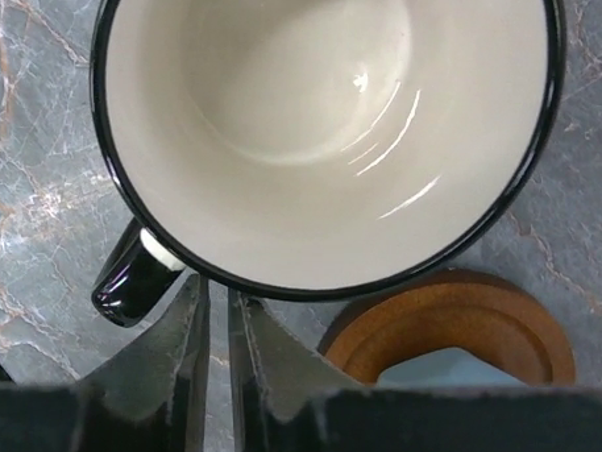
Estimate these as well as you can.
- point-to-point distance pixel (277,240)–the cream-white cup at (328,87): 3.0 in
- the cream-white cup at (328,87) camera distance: 7.4 in
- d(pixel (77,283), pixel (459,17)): 7.0 in
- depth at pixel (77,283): 9.2 in
